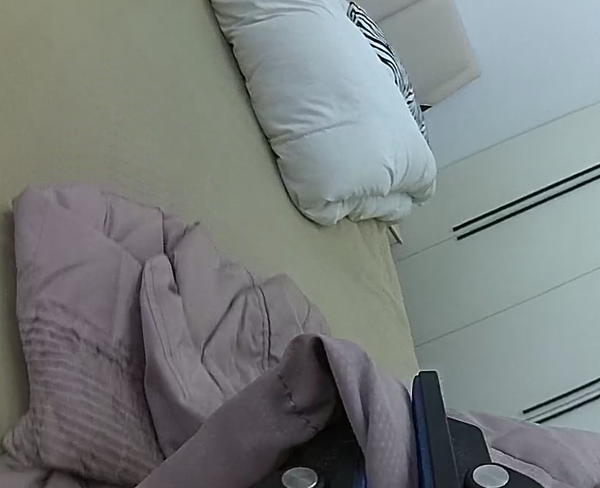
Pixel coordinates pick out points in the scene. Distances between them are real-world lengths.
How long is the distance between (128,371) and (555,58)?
2446mm

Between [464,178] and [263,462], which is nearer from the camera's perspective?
[263,462]

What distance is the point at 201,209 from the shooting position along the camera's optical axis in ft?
1.92

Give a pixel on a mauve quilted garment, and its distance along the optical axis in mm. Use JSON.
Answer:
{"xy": [126, 343], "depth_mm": 316}

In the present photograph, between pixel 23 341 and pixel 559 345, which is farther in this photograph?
pixel 559 345

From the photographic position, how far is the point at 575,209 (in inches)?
76.47

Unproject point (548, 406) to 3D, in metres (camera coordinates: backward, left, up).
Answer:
(-1.552, -0.969, -0.652)

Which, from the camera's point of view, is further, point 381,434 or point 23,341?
point 23,341

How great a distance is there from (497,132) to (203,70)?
2013 mm

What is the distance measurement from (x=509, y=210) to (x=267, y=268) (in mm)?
1844

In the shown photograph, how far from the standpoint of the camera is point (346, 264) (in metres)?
0.99

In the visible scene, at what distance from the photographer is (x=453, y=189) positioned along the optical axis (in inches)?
95.21

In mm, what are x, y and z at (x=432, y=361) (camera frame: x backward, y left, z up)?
(-1934, -579, -522)

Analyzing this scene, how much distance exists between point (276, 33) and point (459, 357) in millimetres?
1568

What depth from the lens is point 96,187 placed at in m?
0.41

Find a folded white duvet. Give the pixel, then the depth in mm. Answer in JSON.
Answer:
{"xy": [305, 38], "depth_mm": 822}

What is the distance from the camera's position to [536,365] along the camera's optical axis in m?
1.66

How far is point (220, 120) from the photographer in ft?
2.48

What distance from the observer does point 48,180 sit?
36.2cm
